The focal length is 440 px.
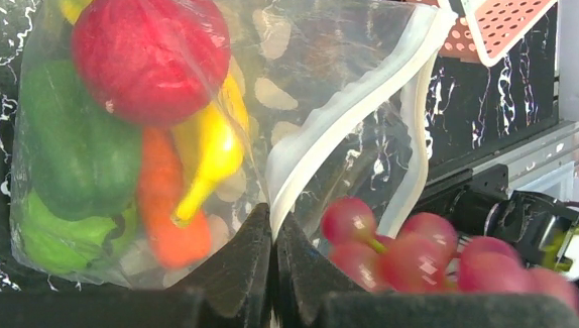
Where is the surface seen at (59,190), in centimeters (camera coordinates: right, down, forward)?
(-12.3, 1.4, 22.9)

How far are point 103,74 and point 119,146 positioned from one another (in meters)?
0.041

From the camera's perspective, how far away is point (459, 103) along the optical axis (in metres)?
0.548

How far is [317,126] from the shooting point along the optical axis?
119 mm

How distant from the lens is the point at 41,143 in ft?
0.740

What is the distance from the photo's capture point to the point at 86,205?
0.233 metres

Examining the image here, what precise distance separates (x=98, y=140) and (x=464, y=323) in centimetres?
21.5

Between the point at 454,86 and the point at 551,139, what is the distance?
25.4 centimetres

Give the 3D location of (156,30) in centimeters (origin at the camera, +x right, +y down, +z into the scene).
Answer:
(-5.7, -5.8, 18.7)

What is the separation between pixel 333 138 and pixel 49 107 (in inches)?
6.78

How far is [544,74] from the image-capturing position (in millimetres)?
634

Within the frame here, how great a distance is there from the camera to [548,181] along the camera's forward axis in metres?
0.698

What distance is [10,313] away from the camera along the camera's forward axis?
0.032m

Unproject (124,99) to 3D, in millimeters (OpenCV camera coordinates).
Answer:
(-74, -29, 195)

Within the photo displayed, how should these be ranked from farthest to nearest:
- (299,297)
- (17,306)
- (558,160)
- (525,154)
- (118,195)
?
(558,160) → (525,154) → (118,195) → (299,297) → (17,306)

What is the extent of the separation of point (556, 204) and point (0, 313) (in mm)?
528

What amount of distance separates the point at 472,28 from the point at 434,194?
0.218 m

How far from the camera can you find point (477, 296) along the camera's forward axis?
3.4cm

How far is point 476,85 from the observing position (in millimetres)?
558

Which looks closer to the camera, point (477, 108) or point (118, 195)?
point (118, 195)

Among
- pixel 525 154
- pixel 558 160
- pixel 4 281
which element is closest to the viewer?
pixel 4 281

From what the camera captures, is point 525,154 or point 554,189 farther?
point 554,189

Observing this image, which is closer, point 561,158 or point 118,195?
point 118,195
